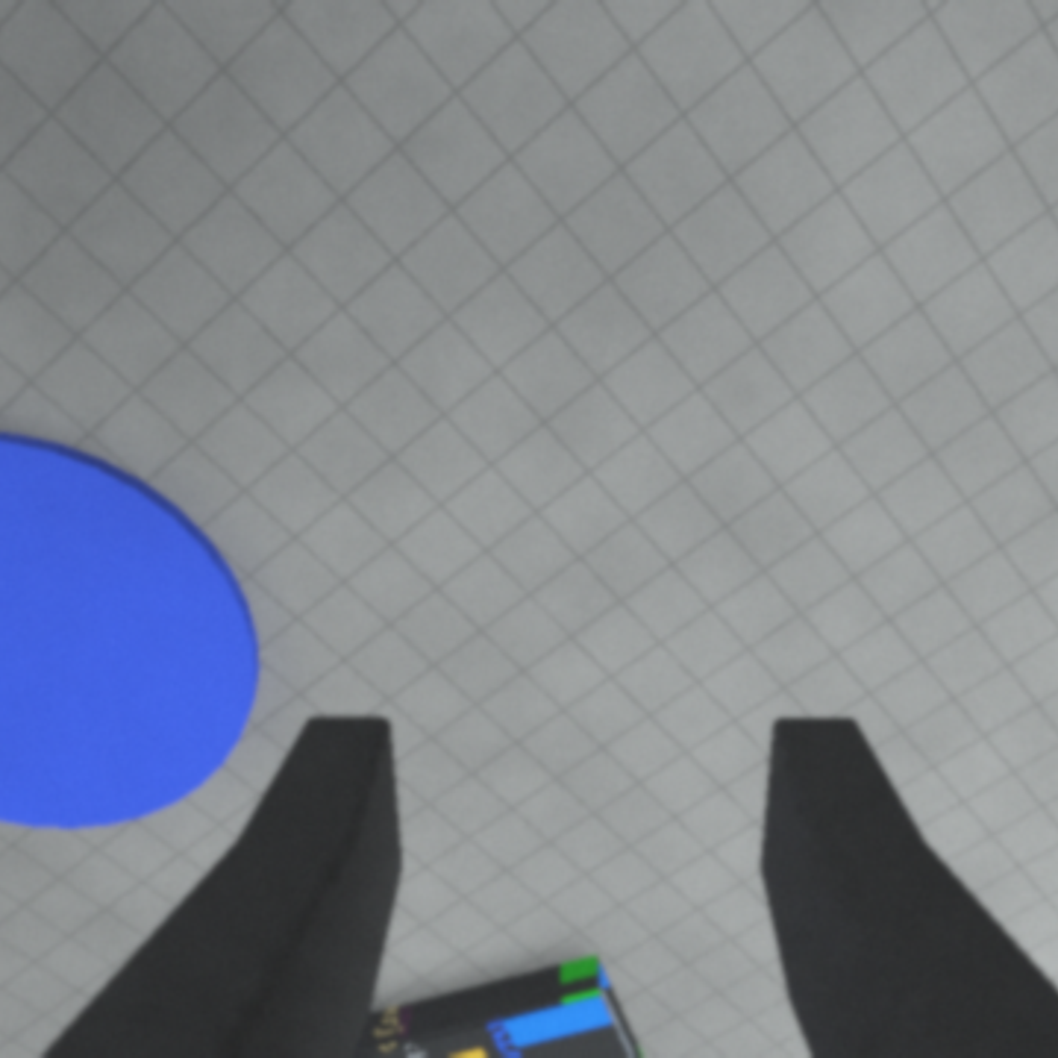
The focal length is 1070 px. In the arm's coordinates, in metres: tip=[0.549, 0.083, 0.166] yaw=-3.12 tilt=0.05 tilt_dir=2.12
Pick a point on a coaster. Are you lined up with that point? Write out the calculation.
Coaster: pixel (19, 630)
Where the gripper would land: (569, 483)
Gap right in the image ≈ -0.104 m
Gap up in the image ≈ -0.028 m
Image right, in the arm's axes = (cos(yaw), sin(yaw)) = (cos(-3.12), sin(-3.12)) = (-1.000, -0.022)
Image up, in the arm's axes = (-sin(yaw), cos(yaw)) = (0.022, -1.000)
Move = gap right · image right + gap up · image up = -0.104 · (-1.000, -0.022) + (-0.028) · (0.022, -1.000) = (0.103, 0.030) m
New position = tip + move = (0.549, 0.083) + (0.103, 0.030) = (0.652, 0.113) m
Length of the move = √(0.103² + 0.030²) = 0.107 m
Lined up (within 0.02 m)? 0.107 ≥ 0.02, so no
